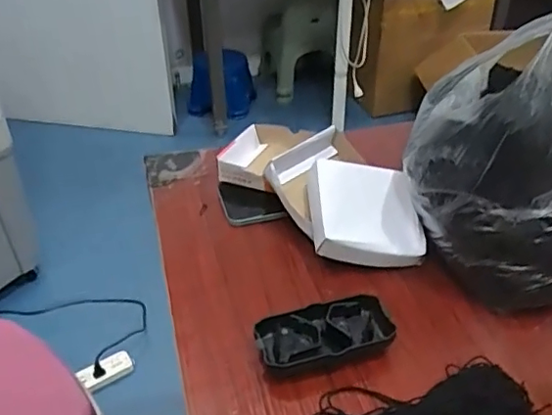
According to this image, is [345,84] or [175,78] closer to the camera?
[345,84]

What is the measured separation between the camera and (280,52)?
232.7 centimetres

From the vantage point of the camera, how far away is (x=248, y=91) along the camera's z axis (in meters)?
2.302

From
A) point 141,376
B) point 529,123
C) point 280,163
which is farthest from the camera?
point 141,376

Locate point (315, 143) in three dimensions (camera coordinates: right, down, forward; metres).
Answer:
(0.043, -0.069, 0.615)

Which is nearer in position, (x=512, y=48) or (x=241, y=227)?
(x=512, y=48)

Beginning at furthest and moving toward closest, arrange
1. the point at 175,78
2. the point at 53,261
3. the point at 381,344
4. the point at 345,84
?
the point at 175,78 → the point at 345,84 → the point at 53,261 → the point at 381,344

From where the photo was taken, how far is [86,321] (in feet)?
4.880

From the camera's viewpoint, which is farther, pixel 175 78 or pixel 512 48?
pixel 175 78

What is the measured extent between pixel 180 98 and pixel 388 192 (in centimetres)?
212.7

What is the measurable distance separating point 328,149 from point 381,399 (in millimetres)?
289

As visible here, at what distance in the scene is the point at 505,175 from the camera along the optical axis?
0.444m

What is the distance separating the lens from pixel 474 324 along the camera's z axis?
1.646 ft

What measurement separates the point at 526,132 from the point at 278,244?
0.841 feet

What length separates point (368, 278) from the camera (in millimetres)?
538

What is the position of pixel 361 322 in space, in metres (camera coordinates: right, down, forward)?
(0.073, 0.098, 0.487)

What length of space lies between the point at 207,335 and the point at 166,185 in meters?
0.245

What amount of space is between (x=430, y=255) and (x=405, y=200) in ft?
0.198

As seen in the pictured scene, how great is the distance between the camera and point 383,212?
0.547 m

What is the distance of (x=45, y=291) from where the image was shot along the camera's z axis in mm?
1553

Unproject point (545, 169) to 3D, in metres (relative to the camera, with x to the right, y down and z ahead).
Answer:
(0.202, -0.028, 0.428)

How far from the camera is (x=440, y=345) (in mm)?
491

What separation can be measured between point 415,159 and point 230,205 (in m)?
0.236
